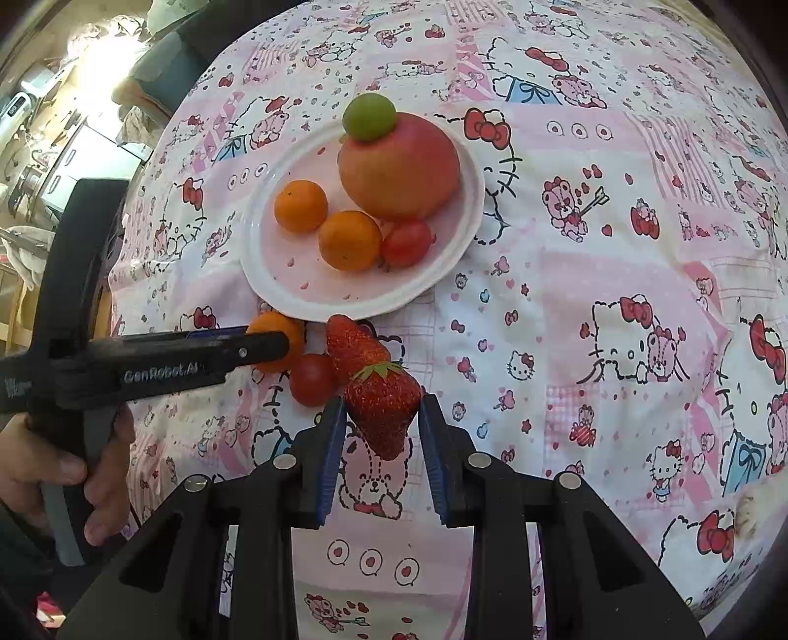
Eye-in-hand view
### How wide must the gripper open to fit around the strawberry at (x=381, y=396)? Tell me briefly.
The strawberry at (x=381, y=396): about 30 mm.

### From this photo, how wide is the cherry tomato at (x=406, y=245)? Tell me briefly.
36 mm

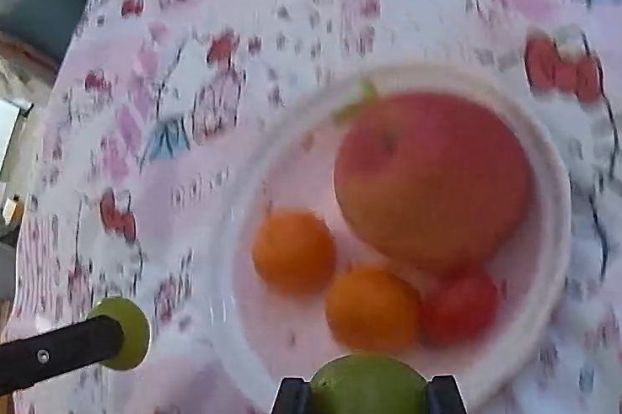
### How wide must the gripper open to fit around the large pinkish-red apple? Tell me briefly.
The large pinkish-red apple: about 81 mm.

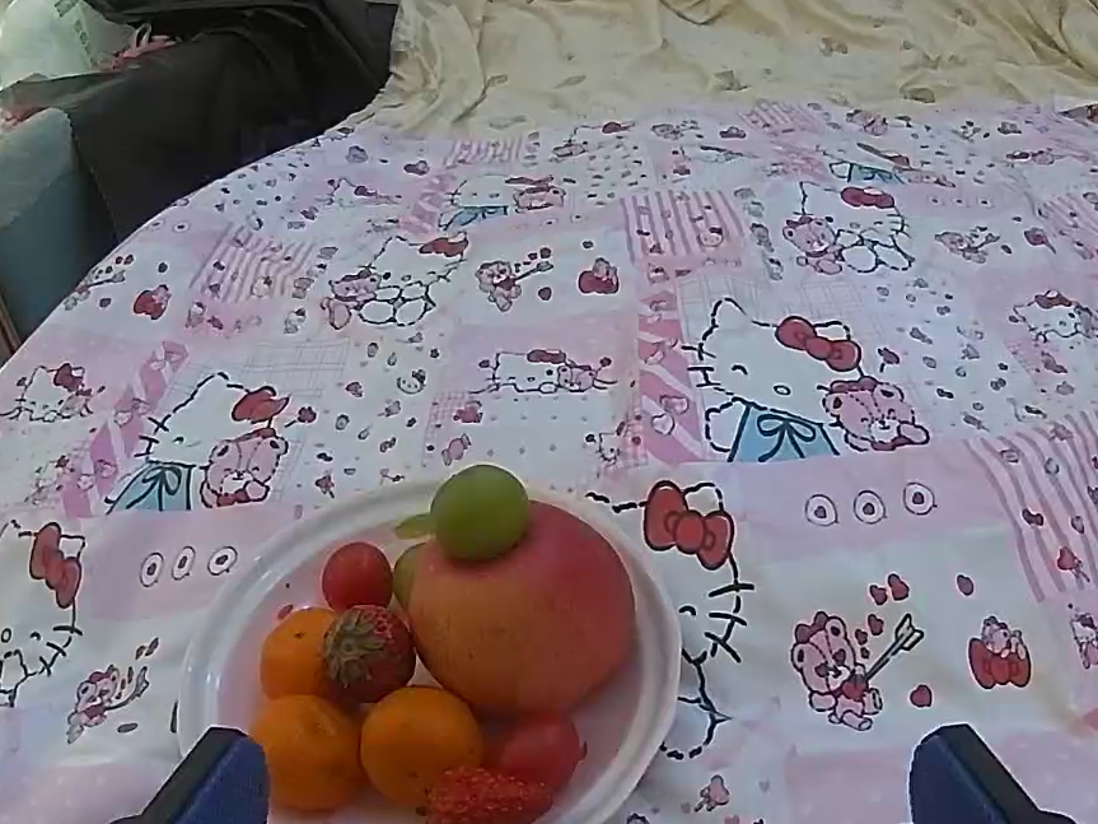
### How wide must the gripper open to fit around the green round fruit at (x=481, y=506)? Tell me briefly.
The green round fruit at (x=481, y=506): about 33 mm.

